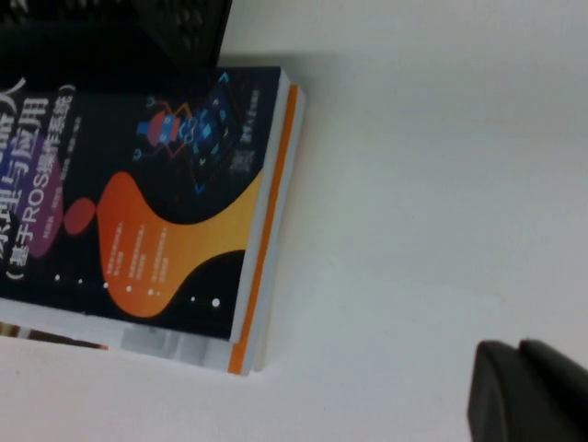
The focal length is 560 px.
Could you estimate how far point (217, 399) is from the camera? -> From the viewpoint of this photo, point (217, 399) is 0.342 meters away.
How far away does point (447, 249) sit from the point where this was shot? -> The picture puts point (447, 249) at a depth of 0.331 meters.
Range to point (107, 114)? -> From where the picture was taken, point (107, 114) is about 0.387 meters away.
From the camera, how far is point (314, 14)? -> From the lens, point (314, 14) is about 0.416 meters away.
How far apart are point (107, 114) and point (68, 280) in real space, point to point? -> As the crow flies, point (107, 114) to point (68, 280) is 0.116 meters.
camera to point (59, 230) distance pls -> The depth of point (59, 230) is 0.372 meters.
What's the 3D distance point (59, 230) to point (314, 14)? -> The segment joining point (59, 230) and point (314, 14) has a length of 0.236 meters.
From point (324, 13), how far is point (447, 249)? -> From point (324, 13) to point (447, 249) it is 0.200 meters.
